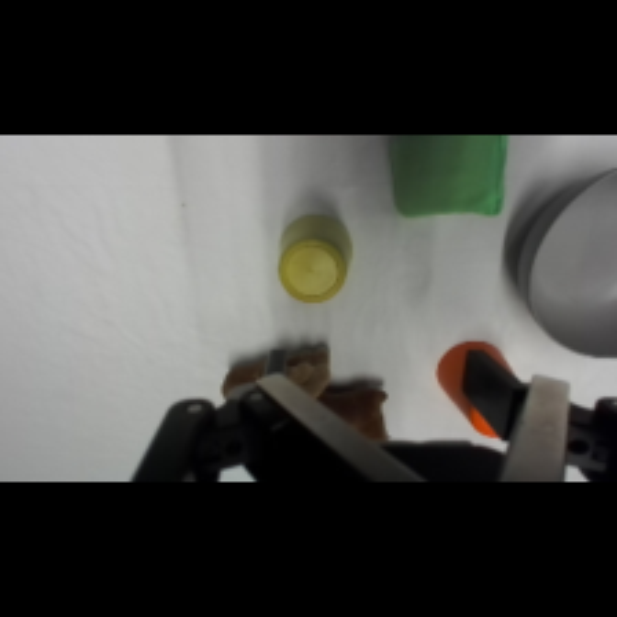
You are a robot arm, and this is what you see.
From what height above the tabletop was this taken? Roughly 35.5 cm
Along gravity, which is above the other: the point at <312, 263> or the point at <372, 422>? The point at <312, 263>
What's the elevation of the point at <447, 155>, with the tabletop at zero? Roughly 5.0 cm
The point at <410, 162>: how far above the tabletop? Roughly 2.8 cm
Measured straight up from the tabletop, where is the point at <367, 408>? Roughly 3.8 cm
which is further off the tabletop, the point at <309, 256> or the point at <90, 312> The point at <309, 256>
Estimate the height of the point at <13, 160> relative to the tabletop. Roughly 0.0 cm
